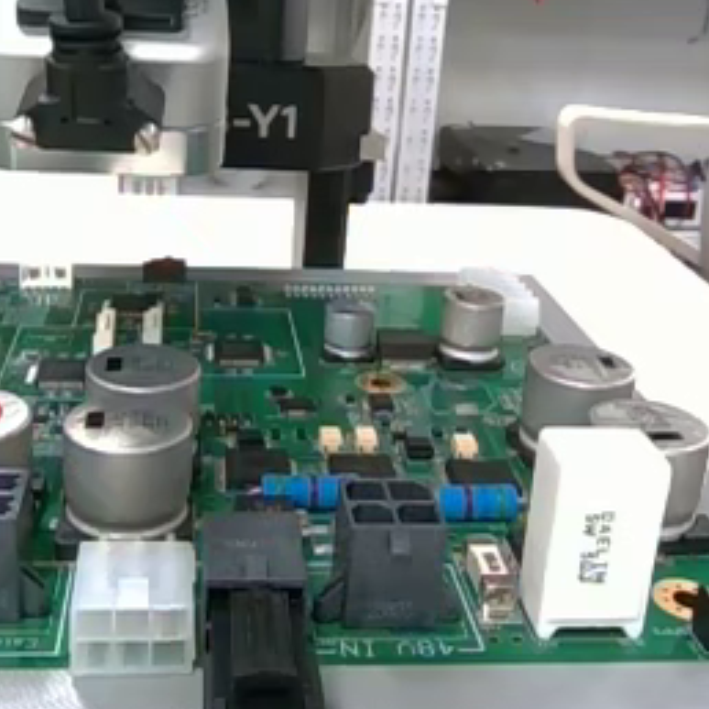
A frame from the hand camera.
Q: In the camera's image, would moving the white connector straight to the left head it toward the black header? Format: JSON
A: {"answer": "no"}
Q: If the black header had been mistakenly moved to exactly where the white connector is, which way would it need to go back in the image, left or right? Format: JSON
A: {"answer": "right"}
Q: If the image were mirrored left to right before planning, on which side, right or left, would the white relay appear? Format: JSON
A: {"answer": "left"}
